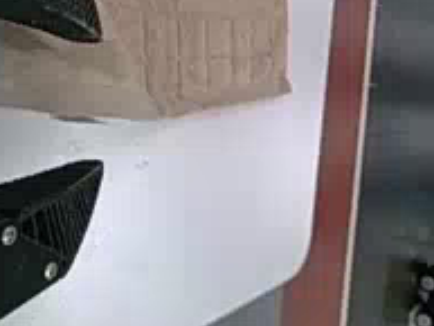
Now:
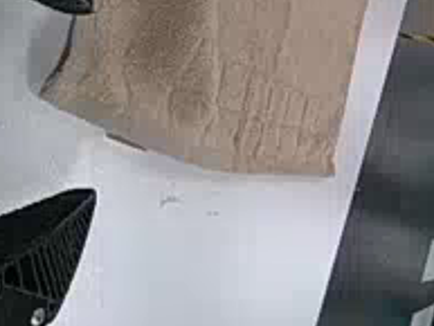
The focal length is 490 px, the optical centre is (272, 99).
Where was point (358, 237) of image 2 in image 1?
[382, 130]
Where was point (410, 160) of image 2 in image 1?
[423, 45]
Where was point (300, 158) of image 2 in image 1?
[240, 85]
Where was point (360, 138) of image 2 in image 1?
[318, 45]
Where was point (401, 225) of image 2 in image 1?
[425, 111]
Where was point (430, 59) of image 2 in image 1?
out of view
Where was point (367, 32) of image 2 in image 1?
out of view
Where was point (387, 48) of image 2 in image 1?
out of view
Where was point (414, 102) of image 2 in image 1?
out of view
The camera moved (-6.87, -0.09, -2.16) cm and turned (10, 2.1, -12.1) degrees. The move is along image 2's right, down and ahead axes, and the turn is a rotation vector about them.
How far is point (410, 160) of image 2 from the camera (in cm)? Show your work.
Same point in image 1: (423, 45)
Lens distortion: small
With the camera's turn undone = (423, 45) rotated by (-10, -2.1, 12.1) degrees = (403, 161)
Parallax in x = 403 − 410 = -7 px, too small to triangulate
Depth by eye ≈ 452.8 cm
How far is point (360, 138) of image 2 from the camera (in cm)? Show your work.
Same point in image 1: (318, 45)
Lens distortion: small
With the camera's turn undone = (318, 45) rotated by (-10, -2.1, 12.1) degrees = (301, 139)
Parallax in x = 301 − 360 = -59 px
Pixels from centre = 301 − 272 = 29 px
Depth = (focal length × move right − pixels from centre × move ahead) ÷ parallax = (490 × (-6.87) − 29 × (-2.16)) ÷ (-59) = (-3366.3 − (-62.64)) ÷ (-59) = -3303.66 ÷ (-59) = 56.0 cm
